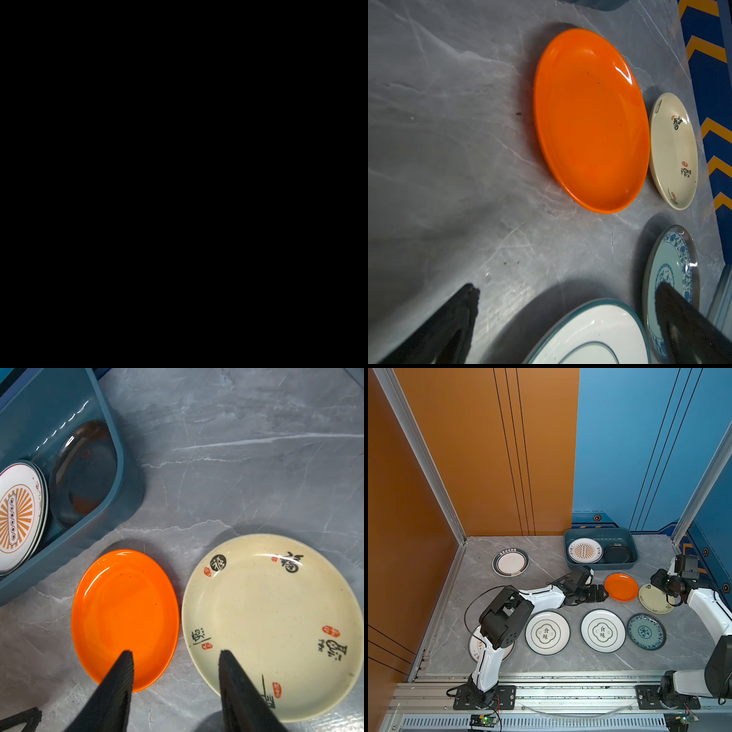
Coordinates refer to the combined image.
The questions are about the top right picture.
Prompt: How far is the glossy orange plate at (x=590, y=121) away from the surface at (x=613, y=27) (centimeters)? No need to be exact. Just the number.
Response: 13

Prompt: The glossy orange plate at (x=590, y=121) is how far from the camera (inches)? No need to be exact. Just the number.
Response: 8

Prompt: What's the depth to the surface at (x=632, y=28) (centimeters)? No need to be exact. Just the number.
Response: 26

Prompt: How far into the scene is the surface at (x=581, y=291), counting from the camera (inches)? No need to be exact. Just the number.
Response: 7

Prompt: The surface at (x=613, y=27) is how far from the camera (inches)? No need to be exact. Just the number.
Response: 9

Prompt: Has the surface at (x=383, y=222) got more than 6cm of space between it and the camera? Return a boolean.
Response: True

